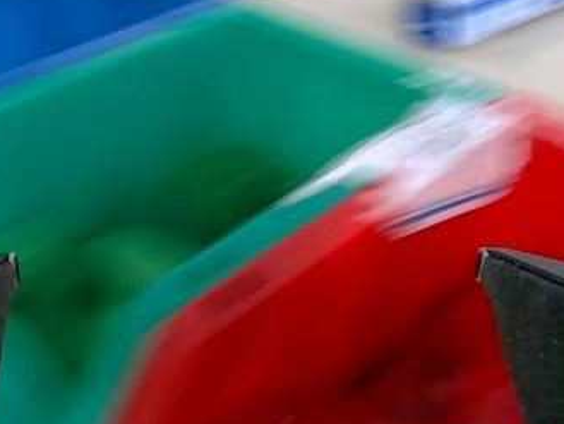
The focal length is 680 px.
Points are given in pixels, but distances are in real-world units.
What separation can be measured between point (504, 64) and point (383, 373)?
0.961ft

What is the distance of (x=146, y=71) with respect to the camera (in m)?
0.26

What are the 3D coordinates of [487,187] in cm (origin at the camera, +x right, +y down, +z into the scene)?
(6.1, -0.7, 20.8)

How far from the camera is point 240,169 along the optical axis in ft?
0.95

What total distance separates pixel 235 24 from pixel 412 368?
0.15 meters

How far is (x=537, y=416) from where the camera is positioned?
89 mm

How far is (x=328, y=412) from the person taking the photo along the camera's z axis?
0.620 ft

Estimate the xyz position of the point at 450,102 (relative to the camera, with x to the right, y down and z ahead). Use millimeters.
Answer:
(51, -34, 215)

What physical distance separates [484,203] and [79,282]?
13.4 cm

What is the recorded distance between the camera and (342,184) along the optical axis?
0.604ft

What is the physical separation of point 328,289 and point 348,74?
0.347 ft

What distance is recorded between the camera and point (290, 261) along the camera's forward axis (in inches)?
6.37

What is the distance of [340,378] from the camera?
193mm

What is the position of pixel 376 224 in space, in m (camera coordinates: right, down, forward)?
(0.024, 0.003, 0.177)

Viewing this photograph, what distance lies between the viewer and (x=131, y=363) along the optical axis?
152mm

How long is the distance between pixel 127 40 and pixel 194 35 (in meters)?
0.03

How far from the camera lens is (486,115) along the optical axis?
0.21 meters
